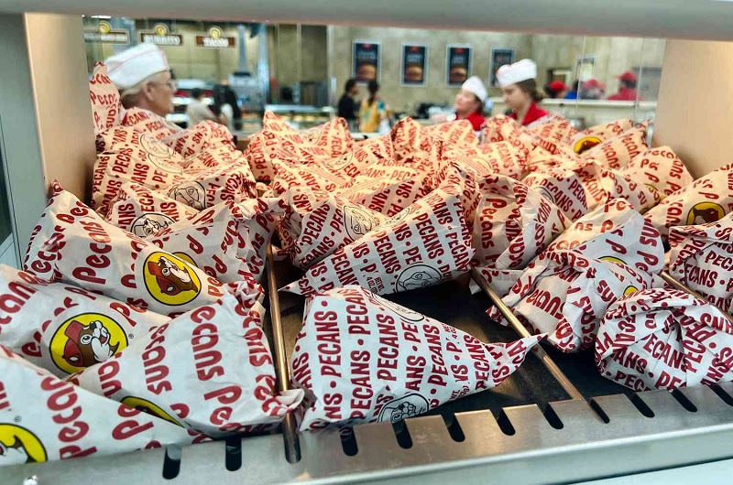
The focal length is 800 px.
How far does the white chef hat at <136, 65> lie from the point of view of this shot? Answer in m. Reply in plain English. Seen from the camera, the white chef hat at <136, 65> lies at a depth of 3.06 m.
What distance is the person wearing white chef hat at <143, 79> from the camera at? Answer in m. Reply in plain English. The person wearing white chef hat at <143, 79> sits 3.08 m from the camera.
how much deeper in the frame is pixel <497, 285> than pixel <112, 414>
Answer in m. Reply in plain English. The distance from the camera to pixel <497, 285> exceeds that to pixel <112, 414> by 0.40 m.
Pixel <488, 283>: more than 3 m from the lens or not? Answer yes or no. no
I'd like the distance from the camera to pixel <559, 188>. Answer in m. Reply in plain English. Pixel <559, 188> is at a depth of 1.70 m.
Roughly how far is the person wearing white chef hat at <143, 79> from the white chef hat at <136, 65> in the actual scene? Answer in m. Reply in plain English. The straight-line distance between the person wearing white chef hat at <143, 79> and the white chef hat at <136, 65> is 0.06 m.
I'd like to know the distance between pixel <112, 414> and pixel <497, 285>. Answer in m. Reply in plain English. A string stretched from pixel <112, 414> to pixel <497, 285> would measure 0.77 m.
